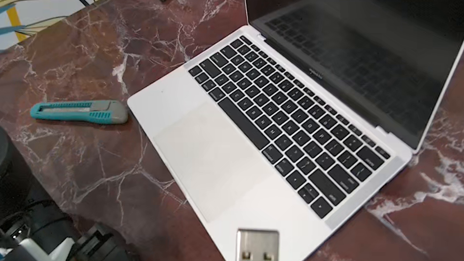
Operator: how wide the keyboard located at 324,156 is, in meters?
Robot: 0.099 m
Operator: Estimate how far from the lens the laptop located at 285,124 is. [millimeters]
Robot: 395 mm
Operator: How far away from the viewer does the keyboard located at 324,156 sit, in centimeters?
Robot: 35.9 cm
